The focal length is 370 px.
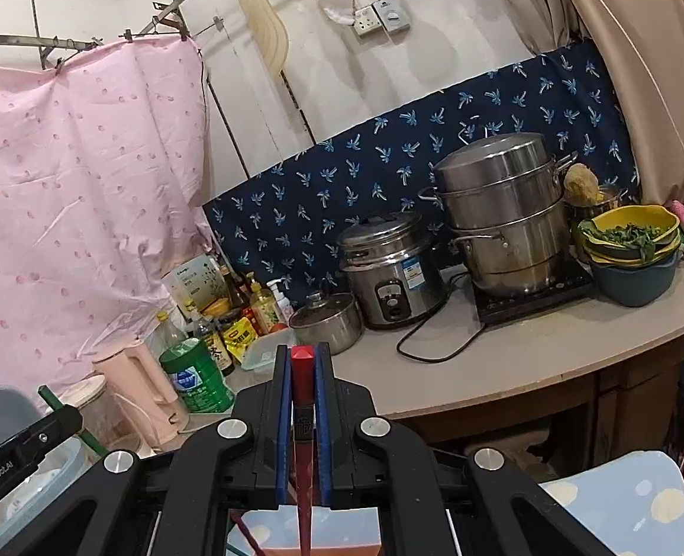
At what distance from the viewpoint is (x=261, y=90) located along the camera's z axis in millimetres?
1164

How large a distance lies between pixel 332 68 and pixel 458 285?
0.810m

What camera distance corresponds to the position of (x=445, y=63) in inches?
39.42

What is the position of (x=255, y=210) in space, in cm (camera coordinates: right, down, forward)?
(-29.7, -23.3, 123.0)

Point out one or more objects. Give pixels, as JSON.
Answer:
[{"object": "dotted blue tablecloth", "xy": [622, 526]}, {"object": "red chopstick", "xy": [302, 461]}]

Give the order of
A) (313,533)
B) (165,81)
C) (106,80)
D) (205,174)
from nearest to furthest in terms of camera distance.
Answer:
1. (313,533)
2. (106,80)
3. (165,81)
4. (205,174)

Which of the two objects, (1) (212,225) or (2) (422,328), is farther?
(1) (212,225)

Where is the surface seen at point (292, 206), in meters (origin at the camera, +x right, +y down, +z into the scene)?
(-0.161, -0.234, 1.190)

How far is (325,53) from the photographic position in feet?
3.518

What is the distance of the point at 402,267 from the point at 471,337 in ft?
0.786

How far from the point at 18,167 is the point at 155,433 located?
0.729m

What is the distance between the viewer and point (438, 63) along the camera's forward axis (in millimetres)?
1007

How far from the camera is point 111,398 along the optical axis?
59.7 cm

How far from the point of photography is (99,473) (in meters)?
0.058

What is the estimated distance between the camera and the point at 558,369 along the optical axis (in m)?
0.544

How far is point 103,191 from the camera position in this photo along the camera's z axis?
90.4 cm

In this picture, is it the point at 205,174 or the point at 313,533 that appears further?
the point at 205,174

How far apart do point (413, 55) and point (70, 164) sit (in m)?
1.095
